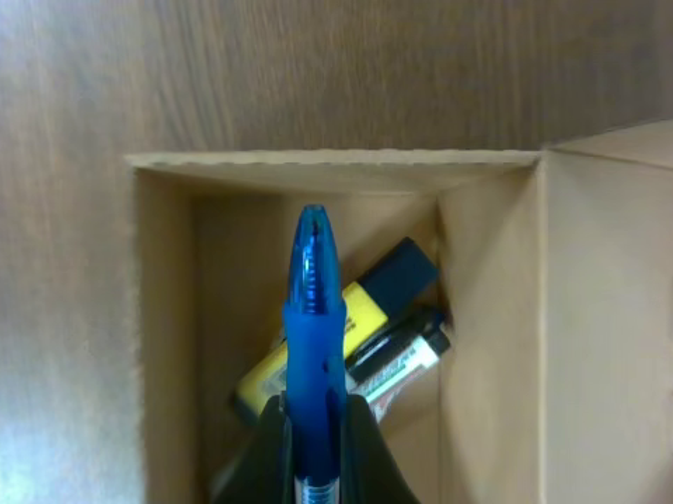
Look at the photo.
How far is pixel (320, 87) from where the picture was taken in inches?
Its depth is about 9.5 in.
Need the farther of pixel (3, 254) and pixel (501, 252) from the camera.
The farther one is pixel (3, 254).
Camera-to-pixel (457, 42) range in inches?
It's about 9.8 in away.
